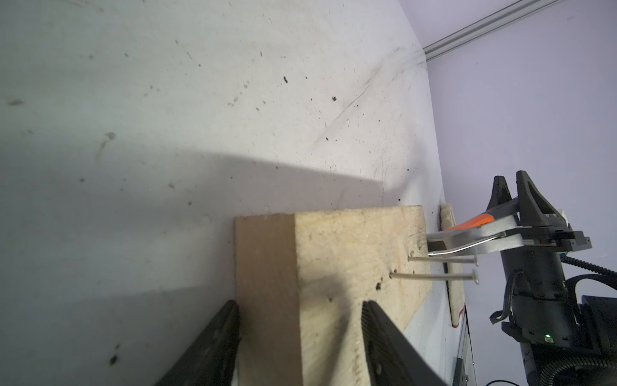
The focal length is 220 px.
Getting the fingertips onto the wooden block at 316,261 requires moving 0.00 m to the right, 0.03 m up and 0.00 m forward.
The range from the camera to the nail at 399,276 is 0.14 m.
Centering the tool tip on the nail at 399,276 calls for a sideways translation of 0.06 m to the right.
